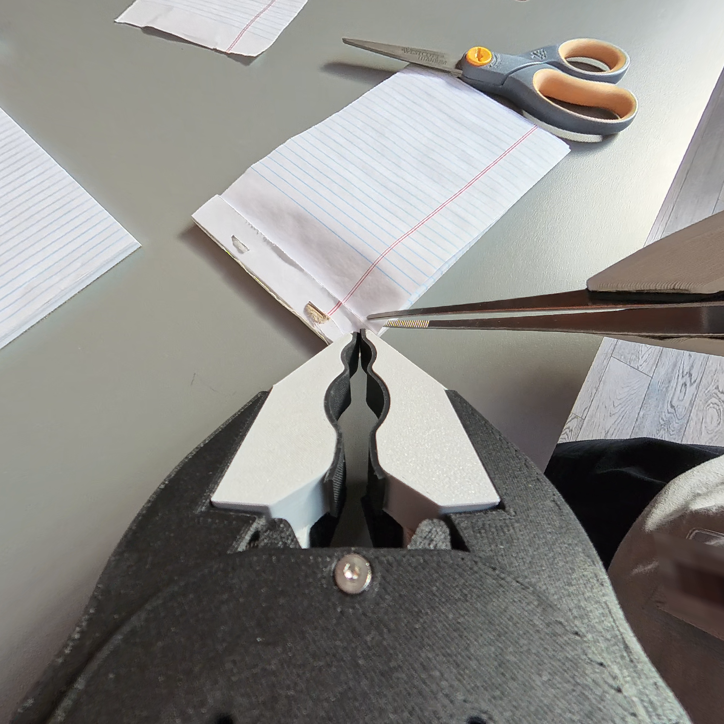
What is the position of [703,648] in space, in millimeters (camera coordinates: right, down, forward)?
(194, 163, 173)

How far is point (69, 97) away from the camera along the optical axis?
0.702 ft

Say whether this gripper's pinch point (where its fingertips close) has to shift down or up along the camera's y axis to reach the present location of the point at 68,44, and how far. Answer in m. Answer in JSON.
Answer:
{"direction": "up", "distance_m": 0.227}

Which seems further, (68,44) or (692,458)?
(692,458)

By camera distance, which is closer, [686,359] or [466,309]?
[466,309]

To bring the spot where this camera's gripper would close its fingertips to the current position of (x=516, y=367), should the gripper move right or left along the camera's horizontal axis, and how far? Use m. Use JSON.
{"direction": "right", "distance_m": 0.079}

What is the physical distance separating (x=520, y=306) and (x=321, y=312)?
9.3cm

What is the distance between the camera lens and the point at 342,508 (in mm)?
135

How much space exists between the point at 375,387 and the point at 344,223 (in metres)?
0.118

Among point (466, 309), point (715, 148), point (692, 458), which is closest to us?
point (466, 309)

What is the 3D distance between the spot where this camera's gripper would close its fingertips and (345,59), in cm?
22.5

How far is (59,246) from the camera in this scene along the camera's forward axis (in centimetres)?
17.5

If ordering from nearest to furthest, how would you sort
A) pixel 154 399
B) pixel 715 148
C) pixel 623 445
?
1. pixel 154 399
2. pixel 623 445
3. pixel 715 148

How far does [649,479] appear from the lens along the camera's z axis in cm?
30.5

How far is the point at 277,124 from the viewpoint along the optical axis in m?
0.207

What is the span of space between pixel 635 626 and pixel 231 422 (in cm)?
31.4

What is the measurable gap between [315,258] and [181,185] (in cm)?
10.4

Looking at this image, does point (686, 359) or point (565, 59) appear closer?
point (565, 59)

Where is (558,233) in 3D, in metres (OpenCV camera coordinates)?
(0.116, -0.076, 0.179)

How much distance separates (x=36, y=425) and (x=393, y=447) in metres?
0.178

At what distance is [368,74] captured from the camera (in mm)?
221

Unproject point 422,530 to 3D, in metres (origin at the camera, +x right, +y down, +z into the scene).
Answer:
(0.012, 0.033, 0.059)

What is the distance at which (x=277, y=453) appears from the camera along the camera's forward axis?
2.99 inches

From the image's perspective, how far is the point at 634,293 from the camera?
0.097m

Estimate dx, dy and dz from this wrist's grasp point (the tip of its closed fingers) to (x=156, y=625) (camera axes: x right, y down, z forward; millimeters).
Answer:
(-30, 53, -108)

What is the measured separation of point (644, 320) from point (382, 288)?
109 millimetres

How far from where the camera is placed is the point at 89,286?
168 mm
